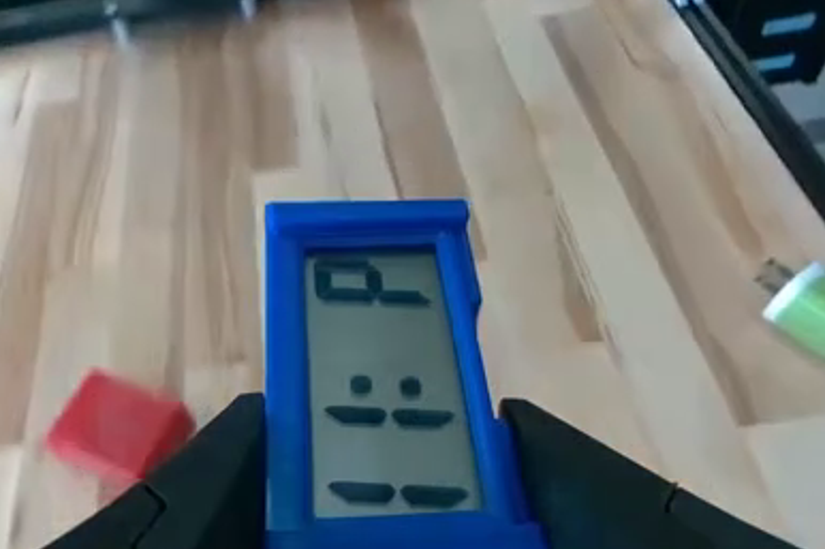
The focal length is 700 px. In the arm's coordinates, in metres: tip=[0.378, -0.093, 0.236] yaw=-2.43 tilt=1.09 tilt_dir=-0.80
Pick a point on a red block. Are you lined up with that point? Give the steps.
Red block: pixel (125, 426)
Where the gripper would land if it went straight down: (384, 442)
Gap right in the image ≈ -0.124 m
Gap up in the image ≈ 0.126 m
Image right, in the arm's axes = (cos(yaw), sin(yaw)) = (cos(-2.43), sin(-2.43)) = (-0.757, -0.653)
Image up, in the arm's axes = (-sin(yaw), cos(yaw)) = (0.653, -0.757)
Move = gap right × image right + gap up × image up = -0.124 × (-0.757, -0.653) + 0.126 × (0.653, -0.757) = (0.176, -0.014) m
New position = tip + move = (0.378, -0.093) + (0.176, -0.014) = (0.554, -0.107) m
Length of the move = √(0.176² + (-0.014)²) = 0.177 m
Lined up (within 0.02 m)? 0.177 ≥ 0.02, so no
